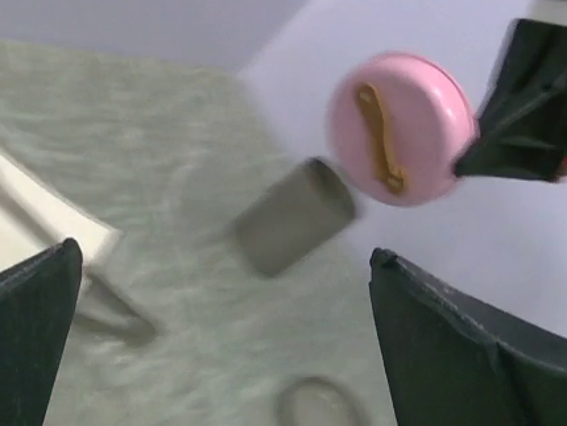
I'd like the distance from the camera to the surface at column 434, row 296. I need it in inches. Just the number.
4.2
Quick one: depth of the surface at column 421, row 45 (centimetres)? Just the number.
90.3
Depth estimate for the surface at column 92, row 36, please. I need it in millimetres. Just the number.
727
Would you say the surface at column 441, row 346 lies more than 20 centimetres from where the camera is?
No
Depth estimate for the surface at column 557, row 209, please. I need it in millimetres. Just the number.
840
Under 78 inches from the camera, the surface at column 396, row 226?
Yes
